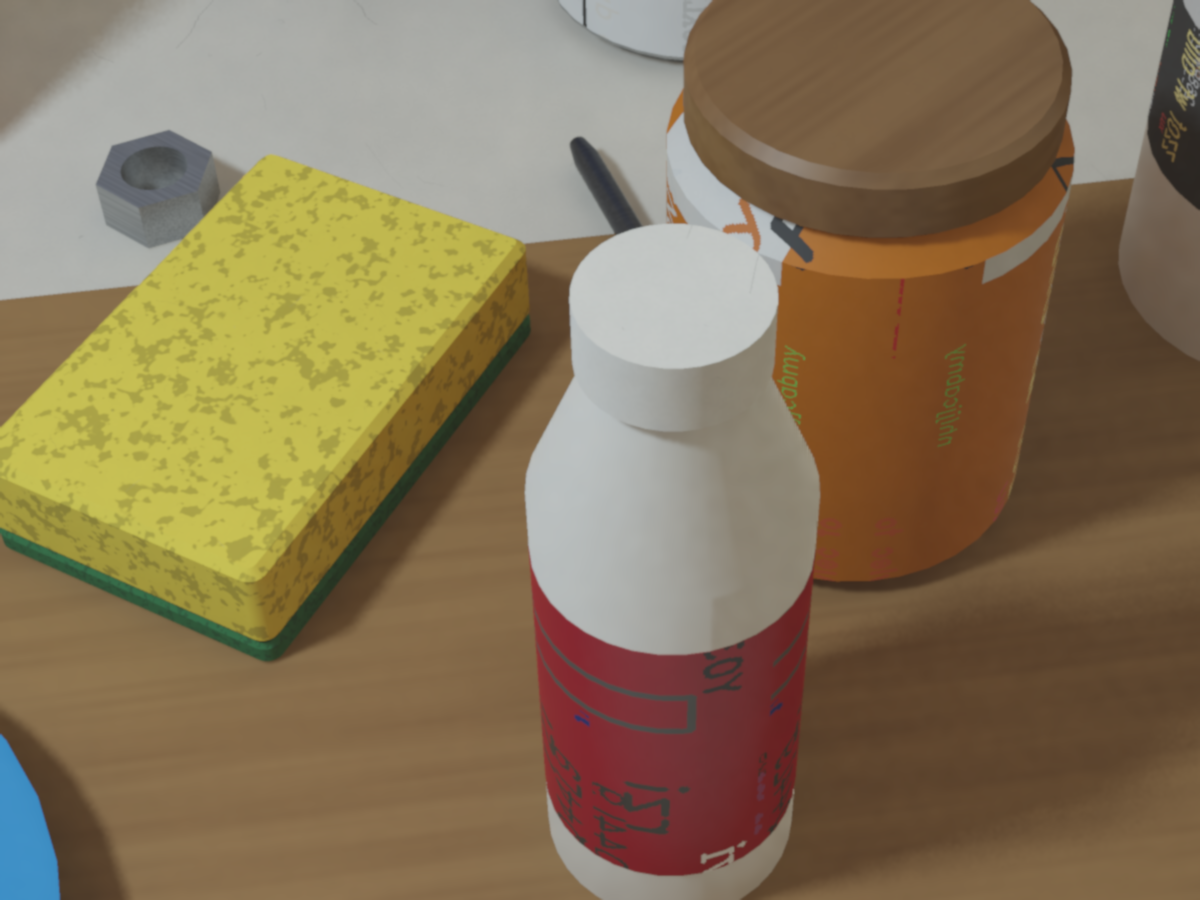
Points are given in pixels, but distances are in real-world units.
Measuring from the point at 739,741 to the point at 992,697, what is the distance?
0.089 metres

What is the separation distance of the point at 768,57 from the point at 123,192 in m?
0.197

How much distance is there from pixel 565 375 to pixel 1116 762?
152 mm

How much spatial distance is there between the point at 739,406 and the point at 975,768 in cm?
13.7

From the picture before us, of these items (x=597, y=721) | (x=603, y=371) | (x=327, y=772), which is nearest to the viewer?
(x=603, y=371)

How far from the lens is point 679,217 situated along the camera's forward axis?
39.2 cm

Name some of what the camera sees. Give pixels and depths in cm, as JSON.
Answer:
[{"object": "nut", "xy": [157, 187], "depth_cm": 53.1}, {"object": "sponge", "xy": [262, 403], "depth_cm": 43.8}]

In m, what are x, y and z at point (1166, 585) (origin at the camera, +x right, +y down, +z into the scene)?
(0.118, 0.028, 0.438)

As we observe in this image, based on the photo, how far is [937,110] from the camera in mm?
368

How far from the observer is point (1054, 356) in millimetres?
483

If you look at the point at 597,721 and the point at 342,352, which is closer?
the point at 597,721

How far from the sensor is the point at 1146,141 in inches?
18.66

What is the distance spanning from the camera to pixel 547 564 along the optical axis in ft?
1.076

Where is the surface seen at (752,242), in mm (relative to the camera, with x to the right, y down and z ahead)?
(27, -37, 375)

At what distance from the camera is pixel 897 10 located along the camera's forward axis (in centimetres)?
38.8

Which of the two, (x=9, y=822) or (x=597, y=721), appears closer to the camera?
(x=597, y=721)

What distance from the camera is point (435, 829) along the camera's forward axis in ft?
1.319

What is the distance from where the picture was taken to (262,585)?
0.411m
